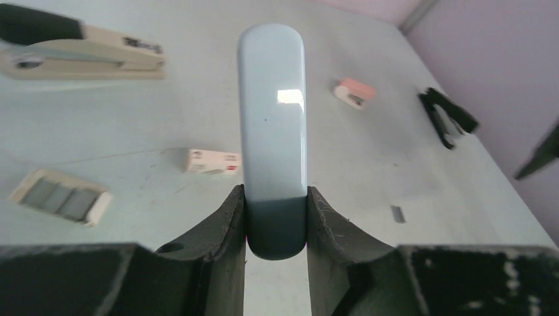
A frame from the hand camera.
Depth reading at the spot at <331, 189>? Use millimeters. 389 mm
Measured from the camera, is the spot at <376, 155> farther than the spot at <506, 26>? No
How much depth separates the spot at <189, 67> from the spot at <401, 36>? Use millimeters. 440 mm
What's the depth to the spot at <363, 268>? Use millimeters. 49 mm
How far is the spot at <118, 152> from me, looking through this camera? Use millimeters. 286 mm
